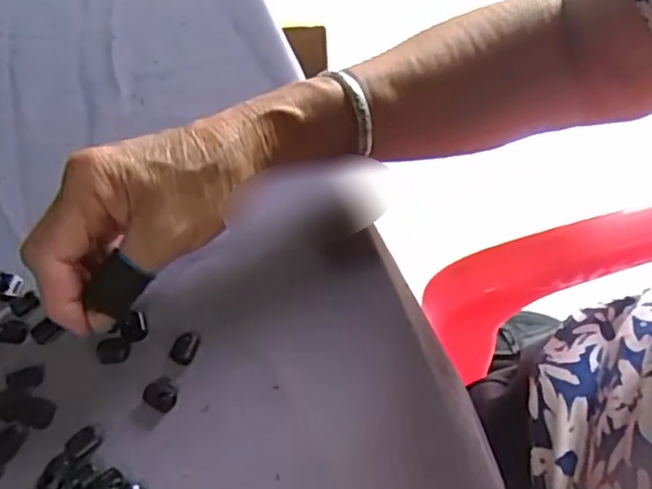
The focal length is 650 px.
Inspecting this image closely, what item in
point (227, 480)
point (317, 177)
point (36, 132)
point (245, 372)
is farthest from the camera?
point (36, 132)

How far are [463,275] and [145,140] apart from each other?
7.94 inches

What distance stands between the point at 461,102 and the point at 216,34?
0.869 feet

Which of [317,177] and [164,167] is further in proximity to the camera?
[317,177]

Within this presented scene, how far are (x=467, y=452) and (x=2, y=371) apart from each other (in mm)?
235

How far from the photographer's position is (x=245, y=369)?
0.329 m

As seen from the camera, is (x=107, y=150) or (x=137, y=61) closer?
(x=107, y=150)

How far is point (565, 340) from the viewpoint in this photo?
397 millimetres

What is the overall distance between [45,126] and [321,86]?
245 millimetres

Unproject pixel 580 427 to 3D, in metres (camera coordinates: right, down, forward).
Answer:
(0.138, 0.099, 0.352)

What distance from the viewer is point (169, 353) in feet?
1.096

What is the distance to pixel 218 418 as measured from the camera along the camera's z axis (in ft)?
1.020

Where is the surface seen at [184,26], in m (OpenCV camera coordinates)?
(-0.120, -0.184, 0.553)

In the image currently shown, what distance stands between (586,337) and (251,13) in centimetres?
36.4

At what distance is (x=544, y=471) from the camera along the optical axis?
35.3cm

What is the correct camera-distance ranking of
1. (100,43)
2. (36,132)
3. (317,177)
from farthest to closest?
(100,43)
(36,132)
(317,177)

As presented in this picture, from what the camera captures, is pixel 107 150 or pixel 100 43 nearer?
pixel 107 150

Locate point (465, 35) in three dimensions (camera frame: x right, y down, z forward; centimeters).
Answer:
(7.7, -11.5, 36.0)

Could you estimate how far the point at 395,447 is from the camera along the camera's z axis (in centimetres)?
29.5

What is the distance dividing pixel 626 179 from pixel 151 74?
368 mm

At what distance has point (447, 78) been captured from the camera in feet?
1.160

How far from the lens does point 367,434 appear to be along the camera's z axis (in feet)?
0.987

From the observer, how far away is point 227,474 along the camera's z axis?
293mm
